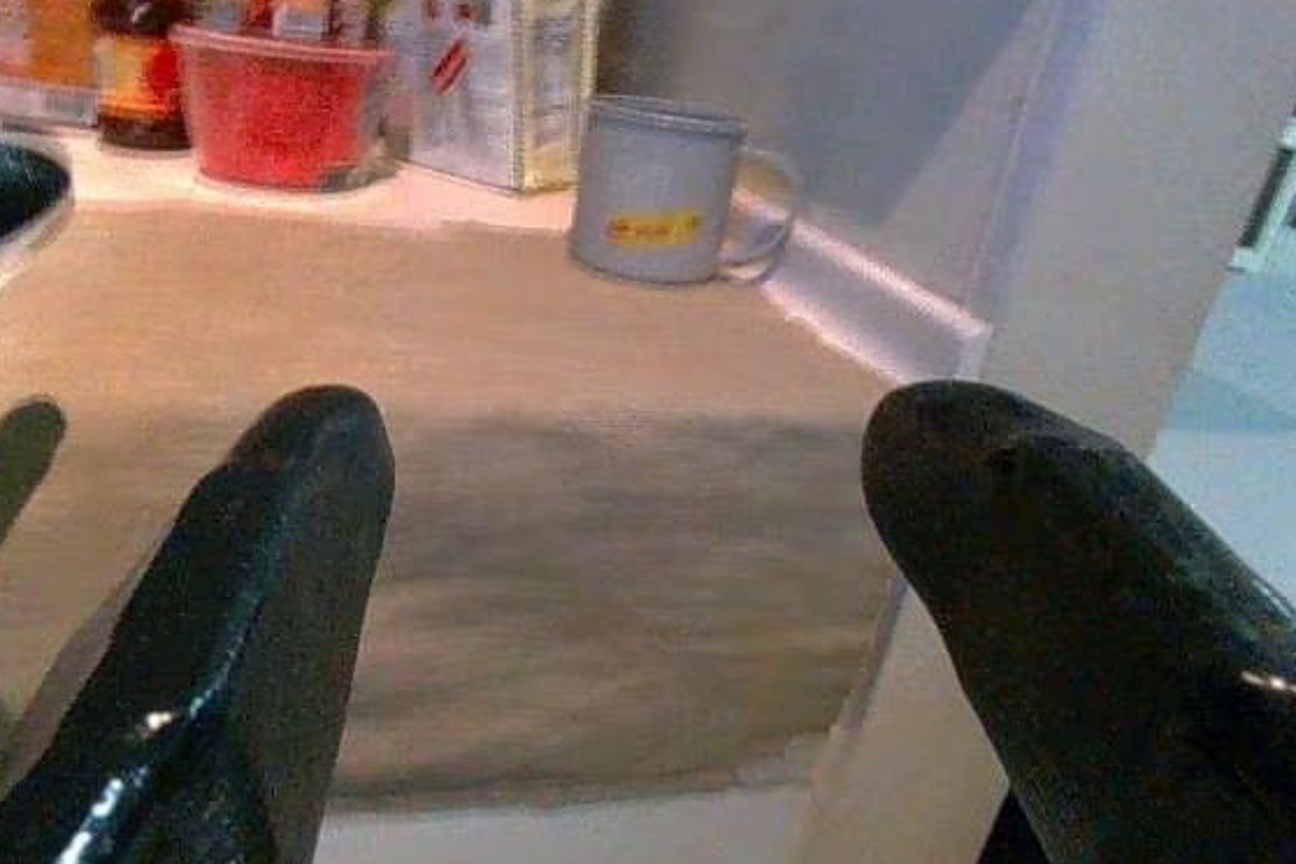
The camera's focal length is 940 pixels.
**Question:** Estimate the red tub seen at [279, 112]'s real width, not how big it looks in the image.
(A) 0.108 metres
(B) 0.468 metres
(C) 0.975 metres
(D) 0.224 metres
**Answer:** A

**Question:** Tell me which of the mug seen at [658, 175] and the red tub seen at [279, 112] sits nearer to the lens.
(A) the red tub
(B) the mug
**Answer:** B

